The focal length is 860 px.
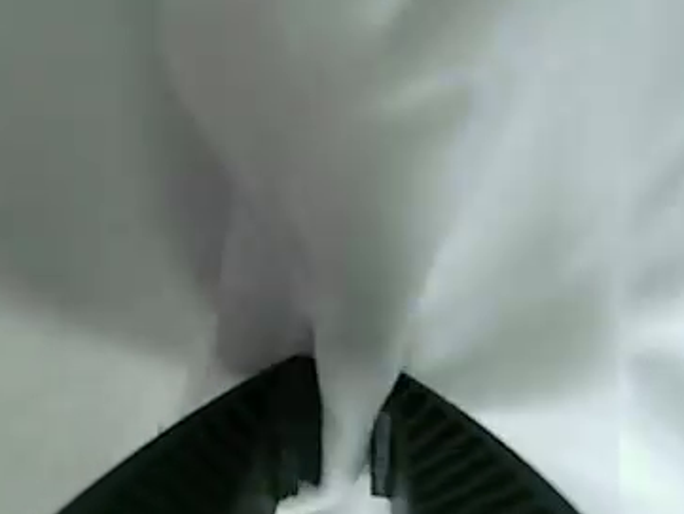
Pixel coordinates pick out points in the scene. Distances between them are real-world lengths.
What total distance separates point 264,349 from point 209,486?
0.027 metres

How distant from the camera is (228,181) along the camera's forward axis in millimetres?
108

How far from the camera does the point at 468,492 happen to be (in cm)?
9.9

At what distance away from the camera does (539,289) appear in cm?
12.0

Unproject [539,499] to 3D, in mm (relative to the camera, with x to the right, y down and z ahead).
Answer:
(22, 27, 97)

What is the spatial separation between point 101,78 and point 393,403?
0.056 m

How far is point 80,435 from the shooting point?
127 mm

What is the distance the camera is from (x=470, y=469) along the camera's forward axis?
0.103 metres

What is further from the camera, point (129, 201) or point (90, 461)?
point (90, 461)

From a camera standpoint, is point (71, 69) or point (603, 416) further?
point (603, 416)

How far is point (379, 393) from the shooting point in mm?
122

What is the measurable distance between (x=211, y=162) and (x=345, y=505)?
60 millimetres

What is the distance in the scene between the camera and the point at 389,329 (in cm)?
12.1

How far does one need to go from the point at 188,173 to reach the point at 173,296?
18 millimetres

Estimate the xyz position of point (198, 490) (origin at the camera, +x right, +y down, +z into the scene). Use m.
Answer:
(-0.017, 0.027, 0.100)

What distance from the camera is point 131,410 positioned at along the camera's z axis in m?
0.124

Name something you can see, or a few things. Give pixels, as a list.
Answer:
- white shirt [309,175]
